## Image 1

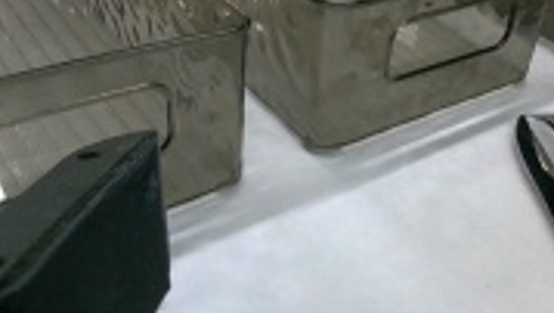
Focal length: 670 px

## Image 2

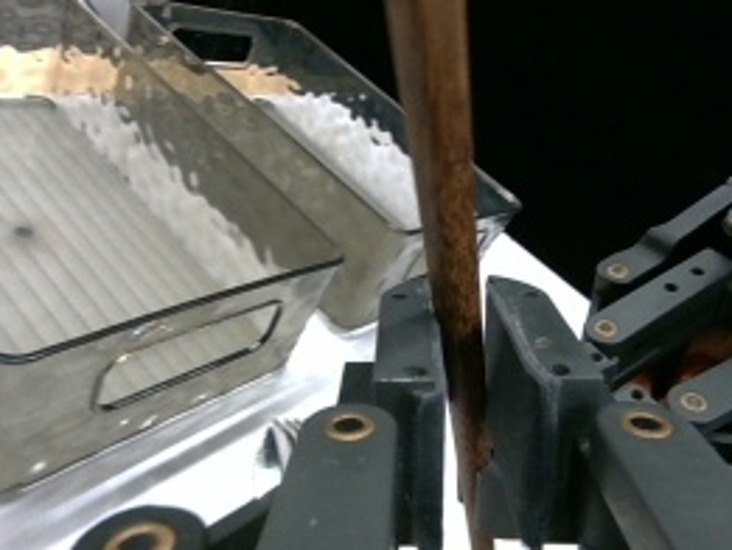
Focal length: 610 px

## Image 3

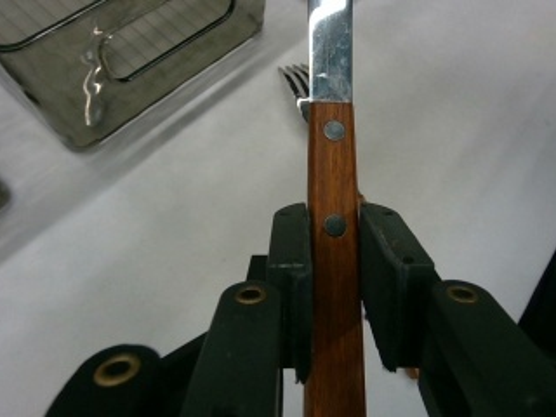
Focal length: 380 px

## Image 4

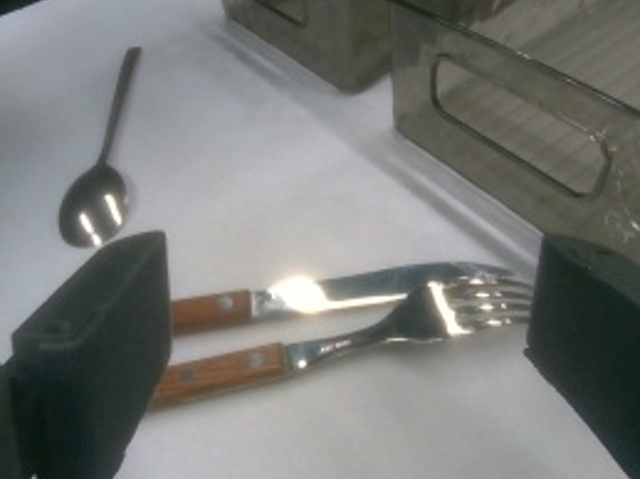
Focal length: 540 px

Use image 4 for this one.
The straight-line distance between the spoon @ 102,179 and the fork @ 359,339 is seventeen centimetres.
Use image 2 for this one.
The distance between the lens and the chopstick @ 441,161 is seven centimetres.
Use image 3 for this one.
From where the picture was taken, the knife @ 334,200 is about nine centimetres away.
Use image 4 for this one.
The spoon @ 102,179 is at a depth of twenty-eight centimetres.
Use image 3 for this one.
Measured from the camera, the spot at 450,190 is twenty-three centimetres away.
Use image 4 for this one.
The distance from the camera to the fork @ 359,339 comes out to twenty-one centimetres.
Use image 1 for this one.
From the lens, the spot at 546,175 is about twenty-nine centimetres away.
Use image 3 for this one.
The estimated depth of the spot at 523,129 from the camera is twenty-five centimetres.
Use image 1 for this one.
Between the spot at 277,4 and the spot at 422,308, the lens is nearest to the spot at 422,308.
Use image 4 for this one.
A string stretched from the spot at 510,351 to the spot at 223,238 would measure fourteen centimetres.
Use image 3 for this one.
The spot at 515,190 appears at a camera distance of twenty-three centimetres.
